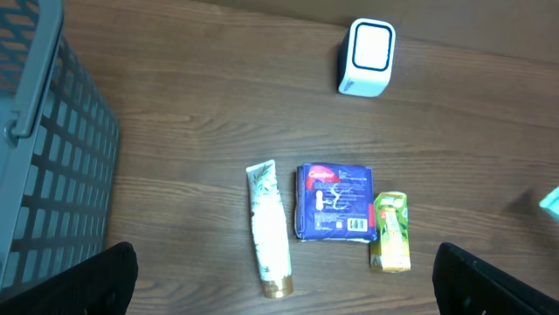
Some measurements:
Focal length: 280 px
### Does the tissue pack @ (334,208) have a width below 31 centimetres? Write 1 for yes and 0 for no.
1

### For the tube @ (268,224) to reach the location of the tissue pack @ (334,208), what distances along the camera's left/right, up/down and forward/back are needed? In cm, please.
right 10.6 / up 2.2 / forward 1.3

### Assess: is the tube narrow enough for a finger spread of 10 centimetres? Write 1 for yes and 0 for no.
1

